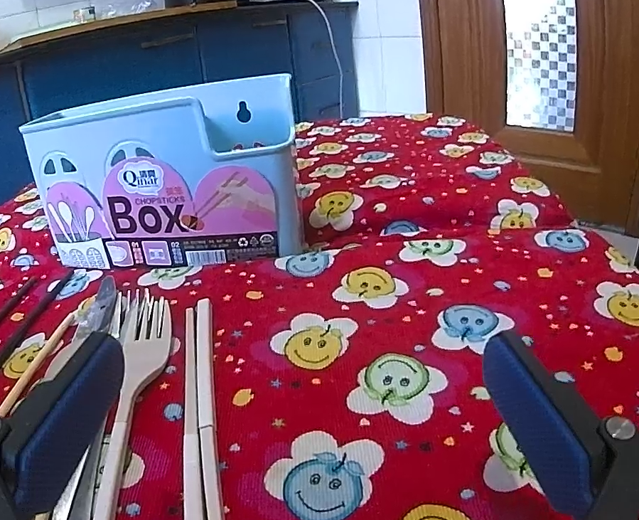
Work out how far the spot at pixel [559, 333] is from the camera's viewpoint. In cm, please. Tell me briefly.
Estimated at 17.8 centimeters.
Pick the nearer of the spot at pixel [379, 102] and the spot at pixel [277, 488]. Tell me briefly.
The spot at pixel [277, 488] is closer to the camera.
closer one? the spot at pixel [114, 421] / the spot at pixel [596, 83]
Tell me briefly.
The spot at pixel [114, 421] is closest.
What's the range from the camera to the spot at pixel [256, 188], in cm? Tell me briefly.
Approximately 25.5 centimeters.
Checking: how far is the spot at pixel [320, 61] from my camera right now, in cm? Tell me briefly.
It's roughly 138.7 centimeters from the lens.
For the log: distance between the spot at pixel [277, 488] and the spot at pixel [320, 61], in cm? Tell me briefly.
My estimate is 146.4 centimeters.
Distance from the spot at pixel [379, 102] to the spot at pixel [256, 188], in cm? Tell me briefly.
150.2 centimeters
